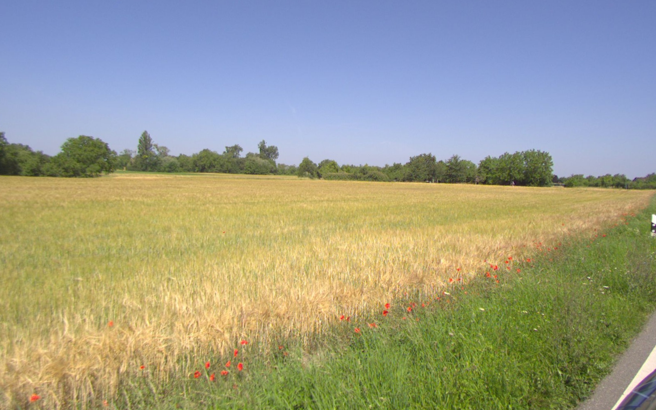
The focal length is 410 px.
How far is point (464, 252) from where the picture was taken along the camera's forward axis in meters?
8.68

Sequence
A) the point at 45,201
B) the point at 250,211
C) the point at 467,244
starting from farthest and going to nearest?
1. the point at 45,201
2. the point at 250,211
3. the point at 467,244

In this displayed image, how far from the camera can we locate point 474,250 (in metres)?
8.79

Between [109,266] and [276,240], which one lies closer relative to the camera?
[109,266]

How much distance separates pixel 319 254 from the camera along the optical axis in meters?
8.97

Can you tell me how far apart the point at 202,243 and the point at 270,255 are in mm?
2390

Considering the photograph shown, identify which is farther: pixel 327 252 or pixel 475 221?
pixel 475 221

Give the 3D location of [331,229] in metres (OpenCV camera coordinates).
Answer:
(0.12, 0.77, 13.47)

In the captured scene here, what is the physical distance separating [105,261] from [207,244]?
2.60 metres

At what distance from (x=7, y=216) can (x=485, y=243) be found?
1453cm

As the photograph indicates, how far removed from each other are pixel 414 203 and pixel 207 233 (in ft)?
56.6

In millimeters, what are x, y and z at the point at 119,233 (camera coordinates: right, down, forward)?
(-5533, 716, 10673)

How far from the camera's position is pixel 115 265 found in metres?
7.57

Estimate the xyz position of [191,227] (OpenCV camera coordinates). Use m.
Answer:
(-4.31, 0.69, 12.72)

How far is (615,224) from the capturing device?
14.3 m

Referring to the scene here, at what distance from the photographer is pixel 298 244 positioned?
956 cm

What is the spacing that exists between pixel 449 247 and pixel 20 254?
9002 millimetres

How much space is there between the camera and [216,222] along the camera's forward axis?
47.0 ft

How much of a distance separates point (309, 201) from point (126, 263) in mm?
17241

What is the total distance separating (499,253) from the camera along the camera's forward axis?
27.3 feet

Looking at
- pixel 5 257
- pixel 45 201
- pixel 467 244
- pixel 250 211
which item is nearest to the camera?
pixel 5 257

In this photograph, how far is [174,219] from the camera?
46.1 ft

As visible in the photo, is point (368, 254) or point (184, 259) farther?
point (368, 254)
